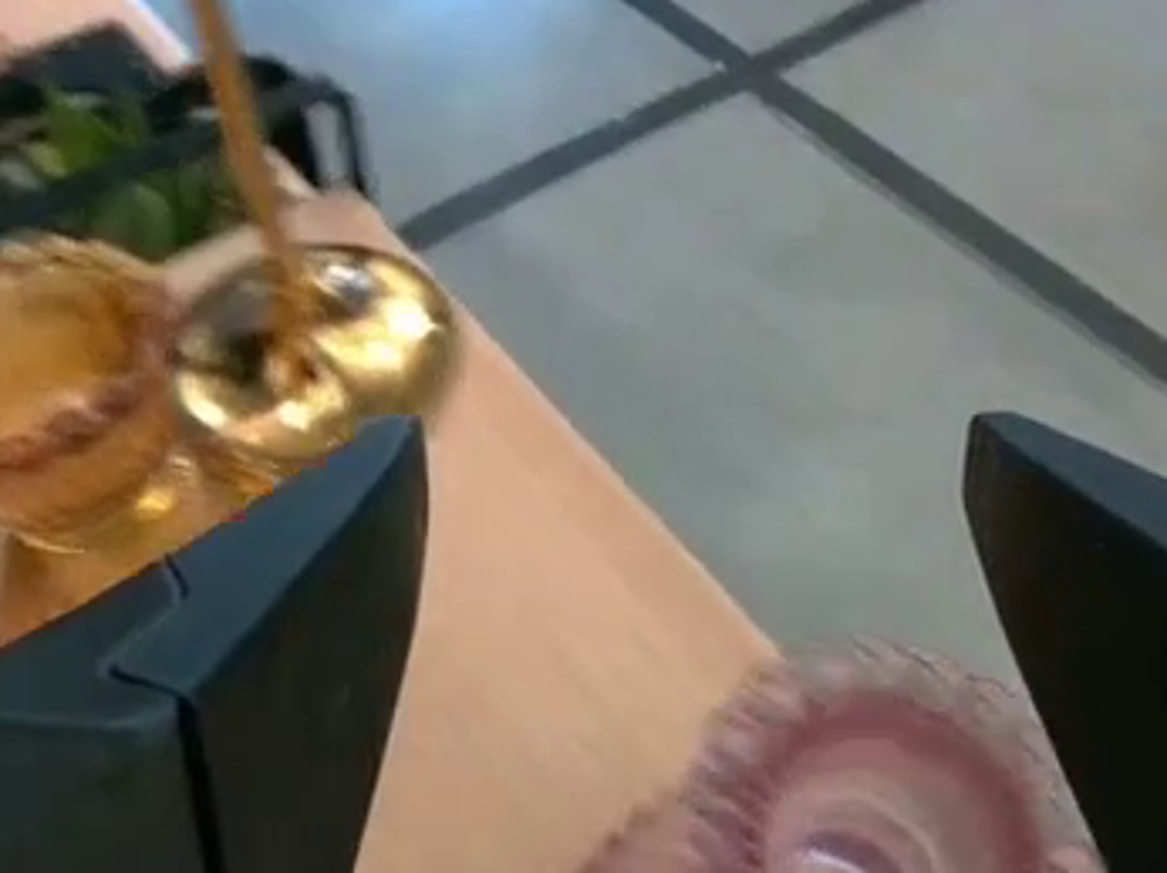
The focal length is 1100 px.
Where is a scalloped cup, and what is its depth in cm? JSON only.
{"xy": [11, 389], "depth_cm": 14.3}
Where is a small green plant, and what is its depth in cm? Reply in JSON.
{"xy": [163, 210], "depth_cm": 34.5}
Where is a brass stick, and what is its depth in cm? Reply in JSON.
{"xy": [214, 1], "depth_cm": 18.0}
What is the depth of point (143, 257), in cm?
34.2
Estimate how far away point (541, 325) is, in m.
1.572
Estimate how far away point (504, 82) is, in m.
1.966
